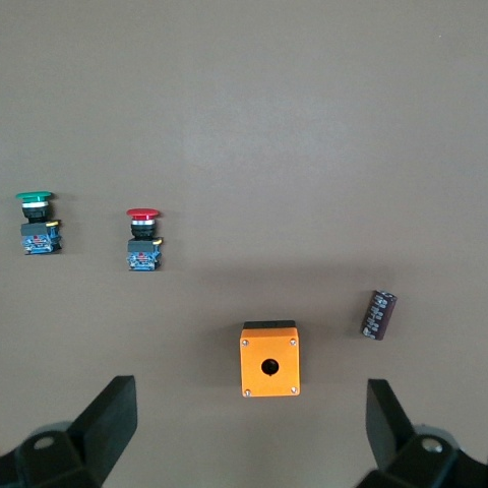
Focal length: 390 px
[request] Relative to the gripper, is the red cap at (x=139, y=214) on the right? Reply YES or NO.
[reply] NO
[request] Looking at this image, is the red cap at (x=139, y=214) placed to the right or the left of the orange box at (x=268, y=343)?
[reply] Left
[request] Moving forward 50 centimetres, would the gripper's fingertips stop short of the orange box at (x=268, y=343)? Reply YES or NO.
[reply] NO
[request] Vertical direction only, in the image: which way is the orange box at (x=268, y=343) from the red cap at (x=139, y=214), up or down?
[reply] Down
